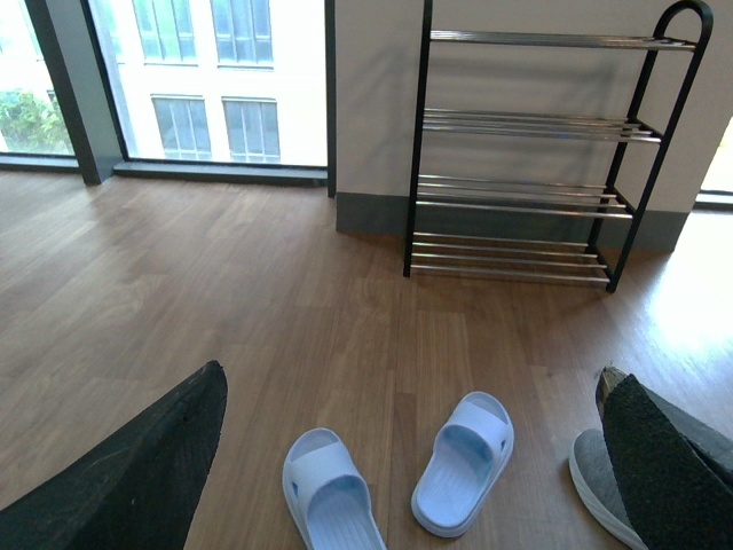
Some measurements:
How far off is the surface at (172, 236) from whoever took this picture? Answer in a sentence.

From where the picture was taken, the surface at (172, 236) is about 127.9 centimetres away.

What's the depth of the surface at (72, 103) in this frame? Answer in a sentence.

The surface at (72, 103) has a depth from the camera of 154.9 centimetres.

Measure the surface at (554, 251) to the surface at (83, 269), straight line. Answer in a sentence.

Going straight from the surface at (554, 251) to the surface at (83, 269) covers 121.0 centimetres.

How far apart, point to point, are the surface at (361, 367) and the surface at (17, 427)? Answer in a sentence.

Measured in 3D, the distance from the surface at (361, 367) to the surface at (17, 427) is 55.4 centimetres.

